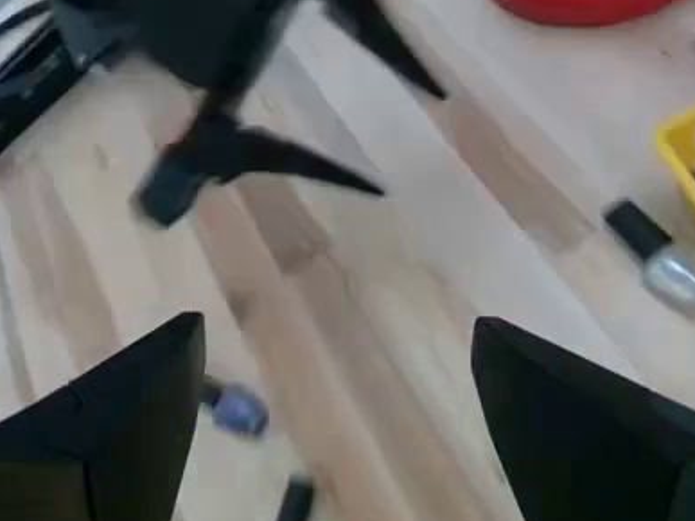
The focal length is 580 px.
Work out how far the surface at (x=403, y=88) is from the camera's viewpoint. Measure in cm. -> Close to 37.9 cm.
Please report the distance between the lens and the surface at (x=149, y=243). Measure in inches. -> It's roughly 16.7 in from the lens.
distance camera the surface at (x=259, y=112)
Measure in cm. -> Roughly 41.7 cm.
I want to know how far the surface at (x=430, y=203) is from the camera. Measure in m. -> Maybe 0.352 m.
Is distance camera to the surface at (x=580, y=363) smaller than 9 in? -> Yes.
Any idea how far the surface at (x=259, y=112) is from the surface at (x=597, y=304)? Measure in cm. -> About 25.3 cm apart.
